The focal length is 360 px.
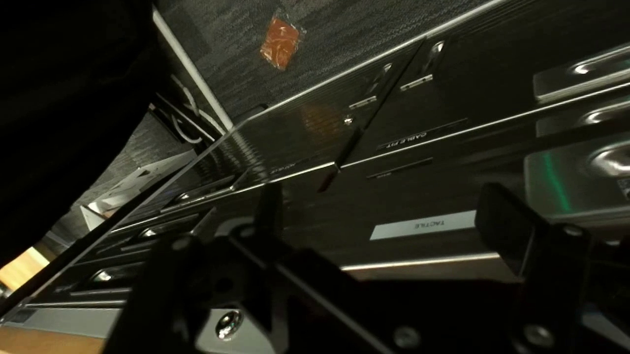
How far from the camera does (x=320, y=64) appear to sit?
1.048m

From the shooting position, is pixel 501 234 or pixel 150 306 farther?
pixel 501 234

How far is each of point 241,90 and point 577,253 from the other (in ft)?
3.897

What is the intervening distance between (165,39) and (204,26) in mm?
153

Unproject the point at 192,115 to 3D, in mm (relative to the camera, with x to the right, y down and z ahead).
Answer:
(-445, -226, 1293)

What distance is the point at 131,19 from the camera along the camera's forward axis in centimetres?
94.5

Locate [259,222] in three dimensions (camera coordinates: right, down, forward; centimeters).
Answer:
(-1.9, 1.5, 12.2)

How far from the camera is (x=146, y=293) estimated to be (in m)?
0.086

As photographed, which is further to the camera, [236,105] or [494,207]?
[236,105]

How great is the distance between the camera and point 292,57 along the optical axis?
1069 millimetres

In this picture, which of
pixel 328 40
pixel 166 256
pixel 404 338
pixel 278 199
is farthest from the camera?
pixel 328 40

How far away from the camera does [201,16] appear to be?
3.604ft

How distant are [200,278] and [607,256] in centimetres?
12.5

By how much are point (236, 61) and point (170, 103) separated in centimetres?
30.9

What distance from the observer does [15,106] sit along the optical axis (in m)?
0.744

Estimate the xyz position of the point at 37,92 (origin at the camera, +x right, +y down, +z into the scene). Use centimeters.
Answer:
(-60.0, -18.6, 77.5)

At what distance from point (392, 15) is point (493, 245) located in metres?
0.888

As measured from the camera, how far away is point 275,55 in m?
1.084

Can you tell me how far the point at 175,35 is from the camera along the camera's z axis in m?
1.172

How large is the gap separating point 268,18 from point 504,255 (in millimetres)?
1036

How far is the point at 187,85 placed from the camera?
48.72 inches

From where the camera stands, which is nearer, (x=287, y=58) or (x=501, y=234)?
(x=501, y=234)

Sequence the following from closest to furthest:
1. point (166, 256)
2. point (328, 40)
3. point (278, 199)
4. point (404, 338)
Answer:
1. point (404, 338)
2. point (166, 256)
3. point (278, 199)
4. point (328, 40)
